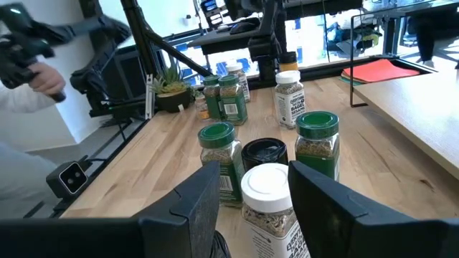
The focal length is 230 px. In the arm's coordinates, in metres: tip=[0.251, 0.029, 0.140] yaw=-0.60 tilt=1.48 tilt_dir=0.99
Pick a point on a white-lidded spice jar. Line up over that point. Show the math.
White-lidded spice jar: at (267, 208)
Spot straight below the gripper: below the picture
Gap right in the picture ≈ 0.003 m
Gap up in the picture ≈ 0.033 m
Picture right, in the arm's axes = (cos(yaw), sin(yaw)) = (cos(-0.60), sin(-0.60)) = (0.825, -0.565)
Picture up, in the arm's axes = (-sin(yaw), cos(yaw)) = (0.565, 0.825)
Move = gap right × picture right + gap up × picture up = 0.003 × (0.825, -0.565) + 0.033 × (0.565, 0.825) = (0.021, 0.026) m
Target = tip + move = (0.251, 0.029) + (0.021, 0.026) = (0.272, 0.055) m
Distance to move = √(0.021² + 0.026²) = 0.033 m
Lined up before moving (within 0.02 m)? 0.033 ≥ 0.02, so no
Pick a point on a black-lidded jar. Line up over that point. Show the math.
Black-lidded jar: at (265, 152)
Spot straight below the gripper: below the picture
Gap right in the picture ≈ 0.010 m
Gap up in the picture ≈ 0.107 m
Picture right, in the arm's axes = (cos(yaw), sin(yaw)) = (cos(-0.60), sin(-0.60)) = (0.825, -0.565)
Picture up, in the arm's axes = (-sin(yaw), cos(yaw)) = (0.565, 0.825)
Move = gap right × picture right + gap up × picture up = 0.010 × (0.825, -0.565) + 0.107 × (0.565, 0.825) = (0.069, 0.083) m
Target = tip + move = (0.251, 0.029) + (0.069, 0.083) = (0.320, 0.112) m
Distance to move = √(0.069² + 0.083²) = 0.108 m
Lined up before moving (within 0.02 m)? 0.108 ≥ 0.02, so no
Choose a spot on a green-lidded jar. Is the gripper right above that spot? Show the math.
Green-lidded jar: at (229, 153)
Spot straight below the gripper: below the picture
Gap right in the picture ≈ -0.030 m
Gap up in the picture ≈ 0.137 m
Picture right, in the arm's axes = (cos(yaw), sin(yaw)) = (cos(-0.60), sin(-0.60)) = (0.825, -0.565)
Picture up, in the arm's axes = (-sin(yaw), cos(yaw)) = (0.565, 0.825)
Move = gap right × picture right + gap up × picture up = -0.030 × (0.825, -0.565) + 0.137 × (0.565, 0.825) = (0.053, 0.130) m
Target = tip + move = (0.251, 0.029) + (0.053, 0.130) = (0.304, 0.159) m
Distance to move = √(0.053² + 0.130²) = 0.140 m
Lined up (within 0.02 m)? 0.140 ≥ 0.02, so no
